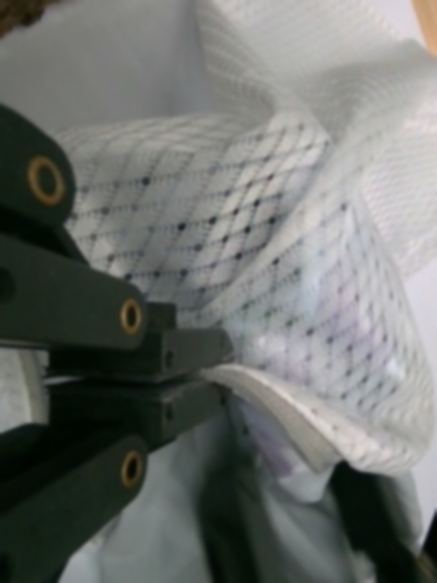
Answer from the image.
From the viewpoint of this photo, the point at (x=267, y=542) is 0.117m away.
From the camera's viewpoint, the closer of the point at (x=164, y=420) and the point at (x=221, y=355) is the point at (x=164, y=420).
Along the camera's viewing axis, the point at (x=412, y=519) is 0.131m out.
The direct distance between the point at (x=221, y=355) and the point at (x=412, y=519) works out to 0.092m.
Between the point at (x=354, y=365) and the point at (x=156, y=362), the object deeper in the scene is the point at (x=354, y=365).
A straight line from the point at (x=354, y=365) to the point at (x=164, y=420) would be 0.065m long.
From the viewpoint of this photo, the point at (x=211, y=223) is 0.108m away.
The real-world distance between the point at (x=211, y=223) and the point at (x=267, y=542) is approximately 0.092m.
